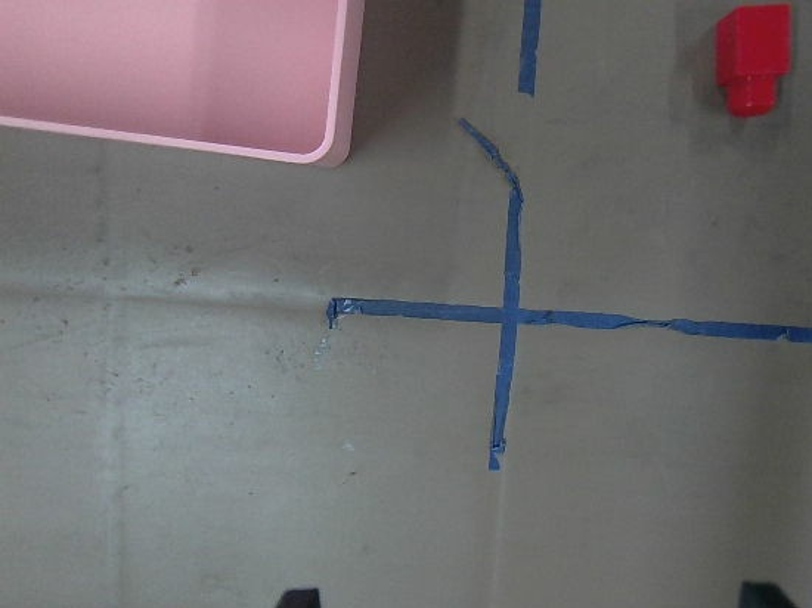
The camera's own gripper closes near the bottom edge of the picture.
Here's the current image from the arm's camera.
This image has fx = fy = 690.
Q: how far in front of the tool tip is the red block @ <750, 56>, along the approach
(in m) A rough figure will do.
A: 0.25
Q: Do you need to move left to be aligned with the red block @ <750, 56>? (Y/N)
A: N
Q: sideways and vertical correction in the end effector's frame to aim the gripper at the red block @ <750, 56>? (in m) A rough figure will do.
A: 0.14 to the right and 0.20 up
